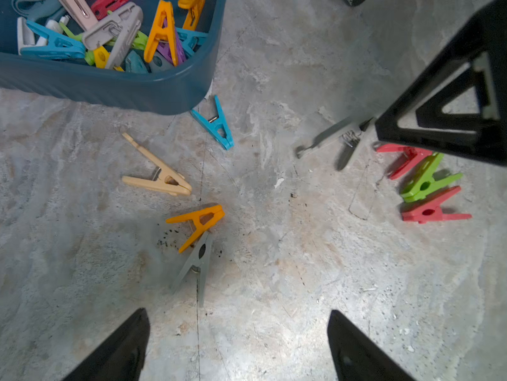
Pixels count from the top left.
The sideways correction needed to align the end effector with the grey clothespin near (198,259) is 3.2 centimetres left.
The distance from the fingertips to the blue pin near (217,123) is 14.9 centimetres.
The depth of the grey clothespin near (198,259) is 17.2 centimetres.
